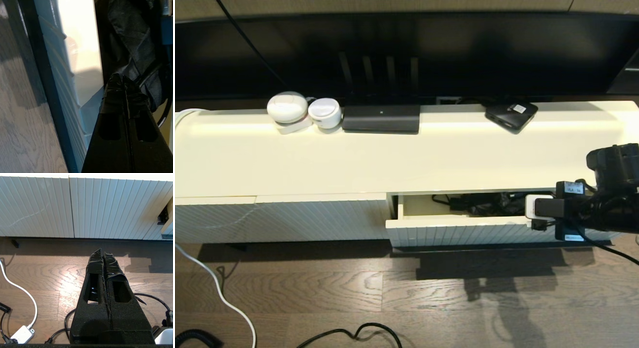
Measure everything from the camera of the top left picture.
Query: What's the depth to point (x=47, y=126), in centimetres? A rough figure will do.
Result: 61 cm.
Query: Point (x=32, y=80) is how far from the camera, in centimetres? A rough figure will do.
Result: 55 cm.
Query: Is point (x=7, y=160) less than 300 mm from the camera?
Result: No.
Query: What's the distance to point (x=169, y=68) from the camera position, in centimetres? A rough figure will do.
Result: 17 cm.
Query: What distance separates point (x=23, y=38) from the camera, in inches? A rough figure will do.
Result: 20 in.
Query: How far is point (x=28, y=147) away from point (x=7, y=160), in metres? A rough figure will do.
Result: 0.07 m.
